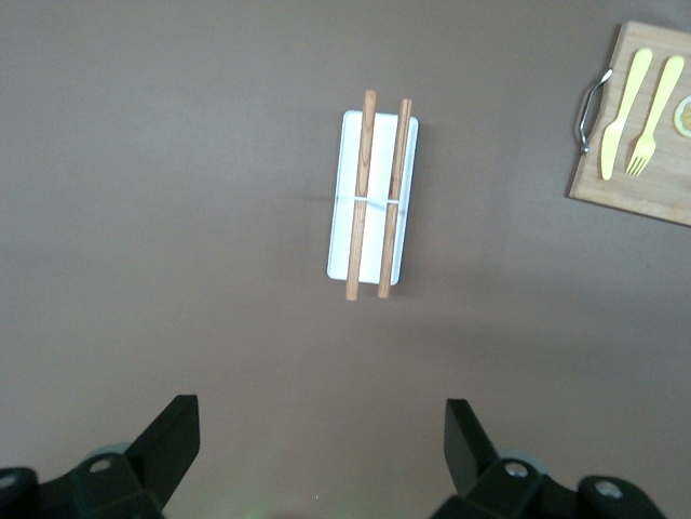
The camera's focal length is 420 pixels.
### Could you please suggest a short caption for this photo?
Tabletop items before a robot gripper

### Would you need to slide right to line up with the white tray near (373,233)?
yep

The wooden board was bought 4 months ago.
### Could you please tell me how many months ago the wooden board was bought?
The wooden board was bought 4 months ago.

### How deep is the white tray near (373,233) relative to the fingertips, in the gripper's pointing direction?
~15.6 in

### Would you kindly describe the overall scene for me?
A plain grey-brown surface is seen from above, with two dark gripper fingers reaching in at the bottom. Near the upper middle is a pale rectangular item with two wooden sticks lying along it. At the upper right, a wooden board with a metal handle holds a pale yellow knife and fork, along with part of a round item at the edge.

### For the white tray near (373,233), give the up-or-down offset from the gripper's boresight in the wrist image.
up 2.7 in

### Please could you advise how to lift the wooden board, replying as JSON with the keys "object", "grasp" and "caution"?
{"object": "wooden board", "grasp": "hold the metal handle and support the board from below", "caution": "keep it level so the items on top do not slide off"}

